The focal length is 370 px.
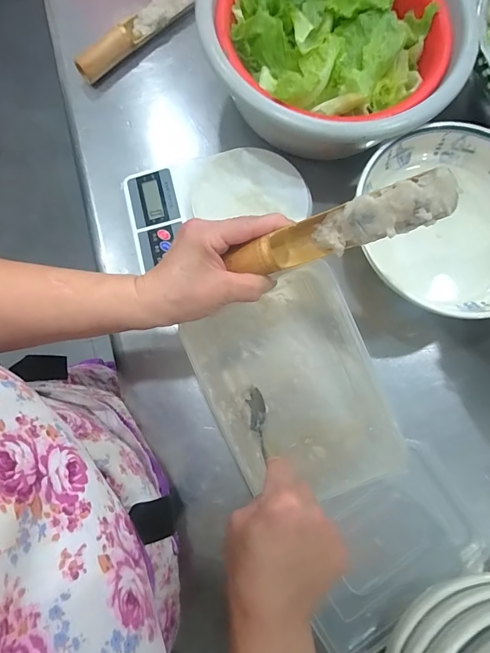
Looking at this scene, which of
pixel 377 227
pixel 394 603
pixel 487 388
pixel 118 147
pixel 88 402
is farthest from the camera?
pixel 118 147

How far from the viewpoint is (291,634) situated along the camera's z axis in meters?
0.226

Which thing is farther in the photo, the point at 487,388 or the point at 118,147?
the point at 118,147

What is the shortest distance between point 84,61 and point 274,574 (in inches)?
23.80

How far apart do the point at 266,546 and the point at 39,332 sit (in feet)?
0.745

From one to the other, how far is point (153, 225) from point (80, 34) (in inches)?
14.50

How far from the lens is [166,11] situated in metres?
0.506

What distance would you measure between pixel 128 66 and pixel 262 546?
59.8cm

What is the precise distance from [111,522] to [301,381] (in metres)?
0.243

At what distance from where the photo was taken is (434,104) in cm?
38.8

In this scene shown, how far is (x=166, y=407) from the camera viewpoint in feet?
1.399

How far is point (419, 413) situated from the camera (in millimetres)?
435

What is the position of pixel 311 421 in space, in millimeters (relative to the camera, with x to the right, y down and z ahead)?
(71, 103, 400)

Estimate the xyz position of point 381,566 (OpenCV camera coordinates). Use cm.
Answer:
(14.6, 25.7, 39.9)

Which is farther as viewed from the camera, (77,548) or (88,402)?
(88,402)

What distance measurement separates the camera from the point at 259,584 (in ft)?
0.763

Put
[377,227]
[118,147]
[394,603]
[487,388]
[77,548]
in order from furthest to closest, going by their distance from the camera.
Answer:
[118,147] → [487,388] → [394,603] → [377,227] → [77,548]

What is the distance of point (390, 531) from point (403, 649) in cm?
11.6

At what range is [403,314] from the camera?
45.8 centimetres

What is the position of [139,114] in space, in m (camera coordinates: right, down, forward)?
(-0.143, -0.287, 0.494)

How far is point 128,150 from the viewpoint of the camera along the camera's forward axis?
0.485 metres

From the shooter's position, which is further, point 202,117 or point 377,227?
point 202,117

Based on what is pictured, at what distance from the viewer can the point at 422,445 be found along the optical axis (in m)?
0.428
